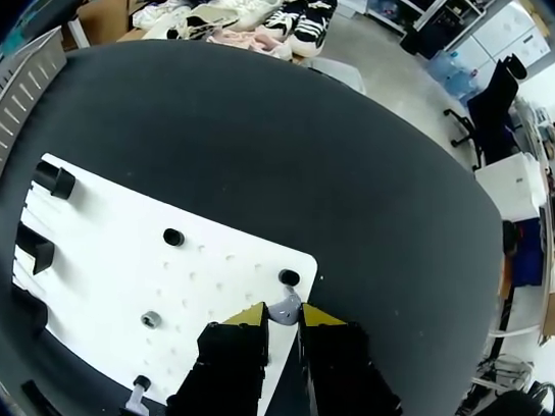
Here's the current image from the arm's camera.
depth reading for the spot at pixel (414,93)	145 cm.
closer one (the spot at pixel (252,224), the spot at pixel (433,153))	The spot at pixel (252,224).
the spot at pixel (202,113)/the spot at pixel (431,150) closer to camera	The spot at pixel (202,113).
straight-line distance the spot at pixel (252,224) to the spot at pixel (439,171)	23 cm.
